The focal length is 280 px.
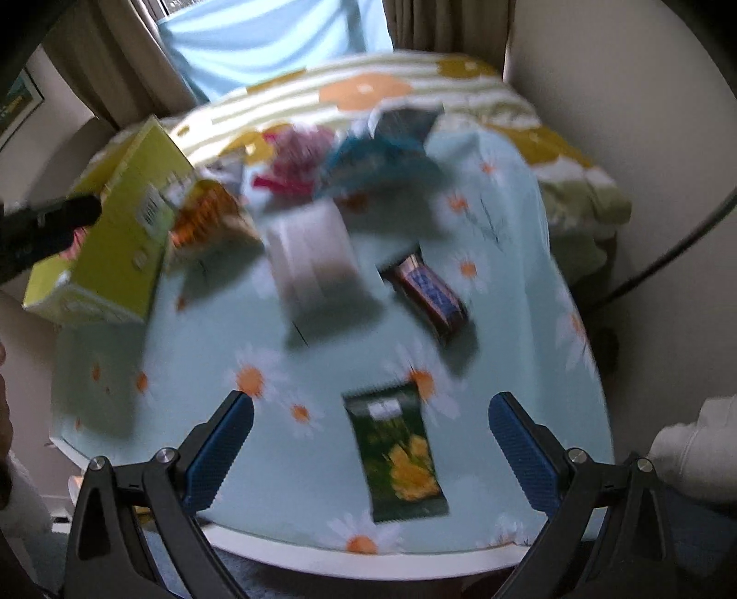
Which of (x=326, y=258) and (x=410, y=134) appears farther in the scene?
(x=410, y=134)

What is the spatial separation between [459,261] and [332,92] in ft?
2.740

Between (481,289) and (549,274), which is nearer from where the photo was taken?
(549,274)

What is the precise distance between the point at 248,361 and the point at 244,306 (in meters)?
0.052

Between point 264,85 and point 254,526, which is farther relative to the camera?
point 264,85

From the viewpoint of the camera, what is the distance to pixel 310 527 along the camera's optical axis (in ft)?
0.530

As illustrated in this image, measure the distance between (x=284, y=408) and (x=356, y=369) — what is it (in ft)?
0.208

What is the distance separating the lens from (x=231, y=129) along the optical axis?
2.362ft

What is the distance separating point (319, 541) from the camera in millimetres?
156

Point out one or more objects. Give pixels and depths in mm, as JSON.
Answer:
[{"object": "daisy-print cloth", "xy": [501, 257], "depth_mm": 221}, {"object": "dark green packet", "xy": [398, 449], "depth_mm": 179}]

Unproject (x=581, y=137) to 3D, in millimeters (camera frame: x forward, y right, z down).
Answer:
(527, 622, -521)

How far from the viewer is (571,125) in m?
0.549

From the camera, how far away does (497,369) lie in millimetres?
189

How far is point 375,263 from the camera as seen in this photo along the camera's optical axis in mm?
236

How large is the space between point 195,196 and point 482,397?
0.320 meters

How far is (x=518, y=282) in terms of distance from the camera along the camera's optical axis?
8.28 inches

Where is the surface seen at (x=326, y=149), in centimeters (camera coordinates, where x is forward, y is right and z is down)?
(26.3, -4.5, -17.6)

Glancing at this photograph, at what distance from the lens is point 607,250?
0.499 metres
